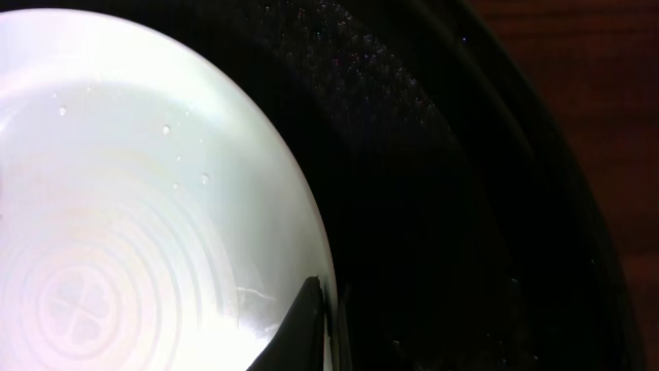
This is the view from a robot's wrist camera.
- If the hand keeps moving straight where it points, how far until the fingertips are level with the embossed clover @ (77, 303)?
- 1.6 centimetres
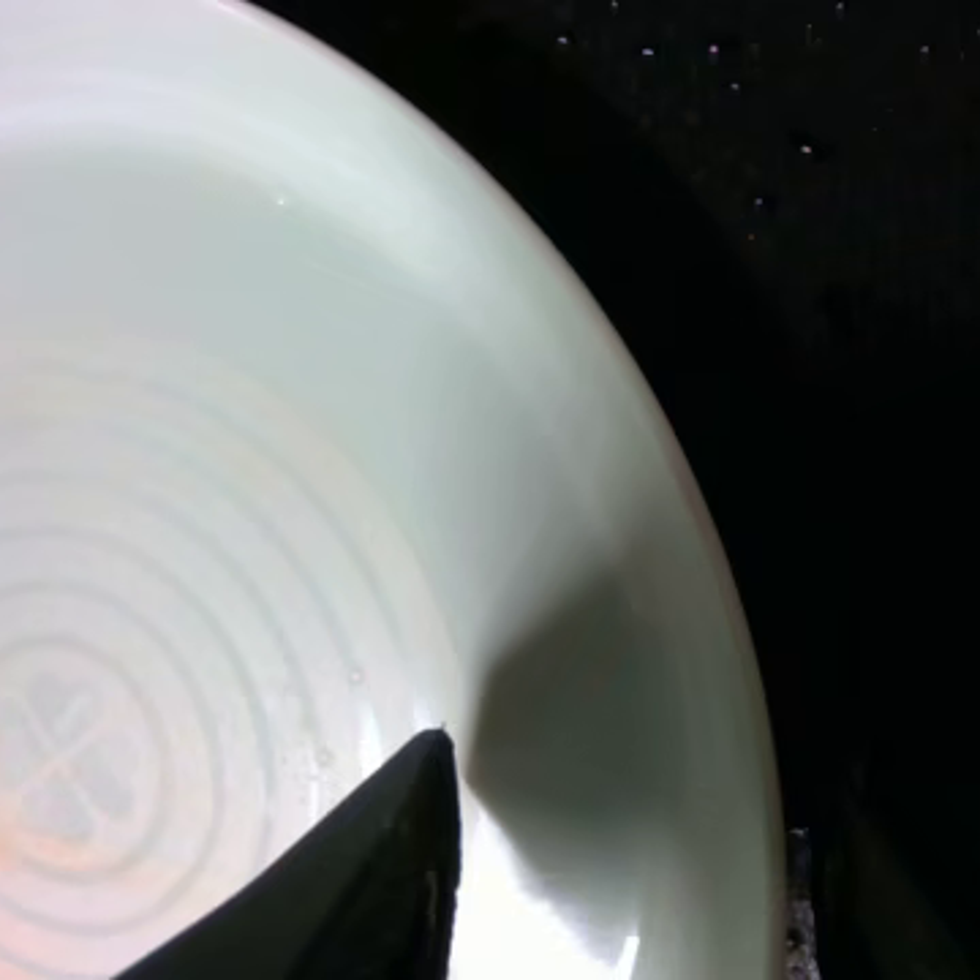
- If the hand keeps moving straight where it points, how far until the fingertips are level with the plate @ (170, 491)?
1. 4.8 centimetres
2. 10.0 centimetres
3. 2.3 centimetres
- 3
